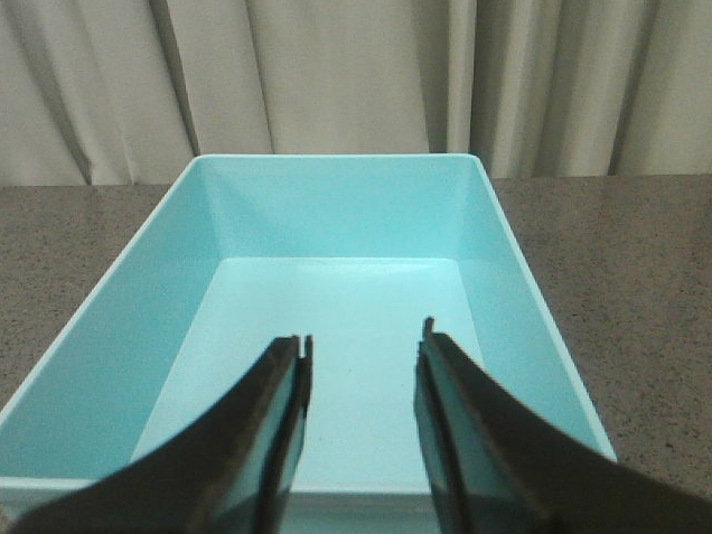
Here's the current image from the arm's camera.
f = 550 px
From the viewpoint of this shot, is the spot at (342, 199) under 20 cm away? nope
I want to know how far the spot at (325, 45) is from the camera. 58.4 cm
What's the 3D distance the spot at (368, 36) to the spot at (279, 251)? 25.2 cm
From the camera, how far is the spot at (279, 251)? 50.2 cm
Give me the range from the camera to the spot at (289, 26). 57.5 cm
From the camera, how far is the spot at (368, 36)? 57.0 cm
